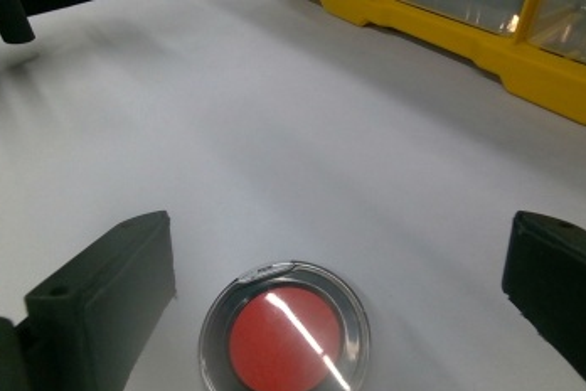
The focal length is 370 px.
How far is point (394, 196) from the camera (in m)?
0.180
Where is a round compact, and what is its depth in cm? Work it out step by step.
Location: (285, 326)
Endpoints: (202, 332), (367, 332)
Span in pixels = 367 - 202 = 165 px
Physical span ≈ 6.2 cm
Distance from the camera = focal length × physical span / span in pixels = 370 × 6.2 / 165 = 13.9 cm
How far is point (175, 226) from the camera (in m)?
0.179
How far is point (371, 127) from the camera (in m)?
0.218
